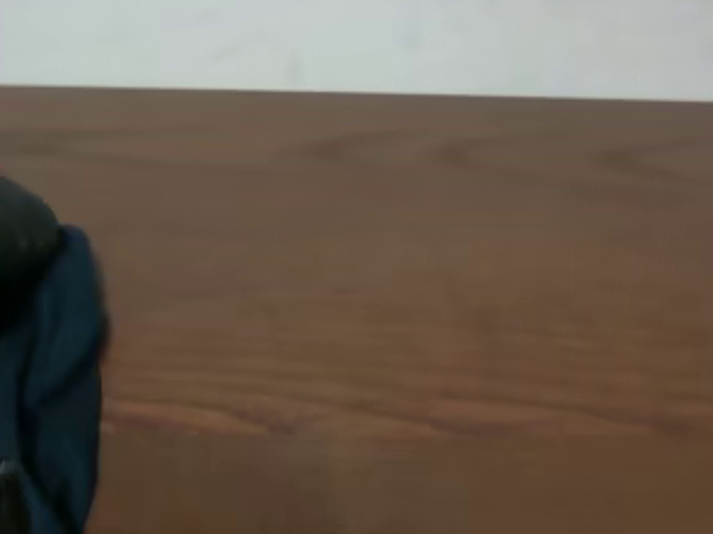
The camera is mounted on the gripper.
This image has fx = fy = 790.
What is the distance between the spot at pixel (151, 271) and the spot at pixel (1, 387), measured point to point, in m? 0.124 metres
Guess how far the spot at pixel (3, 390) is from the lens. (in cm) 30.3 centimetres
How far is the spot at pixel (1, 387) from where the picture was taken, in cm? 30.4 centimetres
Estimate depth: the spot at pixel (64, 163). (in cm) 51.7 centimetres
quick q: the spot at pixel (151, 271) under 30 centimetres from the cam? no
